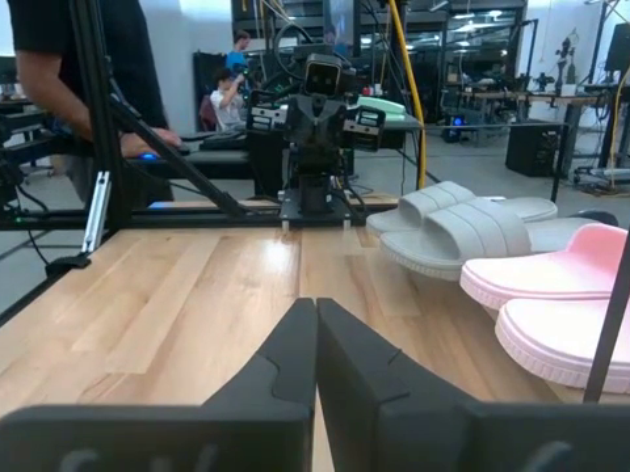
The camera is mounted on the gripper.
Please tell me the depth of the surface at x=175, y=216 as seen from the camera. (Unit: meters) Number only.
0.806
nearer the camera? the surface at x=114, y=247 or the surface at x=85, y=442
surface at x=85, y=442
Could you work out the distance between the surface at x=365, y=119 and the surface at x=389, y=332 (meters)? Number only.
0.285
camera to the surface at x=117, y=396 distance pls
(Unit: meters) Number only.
0.355
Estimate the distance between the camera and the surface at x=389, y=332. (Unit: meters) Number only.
0.451
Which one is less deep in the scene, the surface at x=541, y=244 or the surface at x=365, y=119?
surface at x=541, y=244
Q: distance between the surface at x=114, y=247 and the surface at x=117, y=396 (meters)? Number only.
0.403
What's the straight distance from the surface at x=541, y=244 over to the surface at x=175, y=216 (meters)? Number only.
0.613
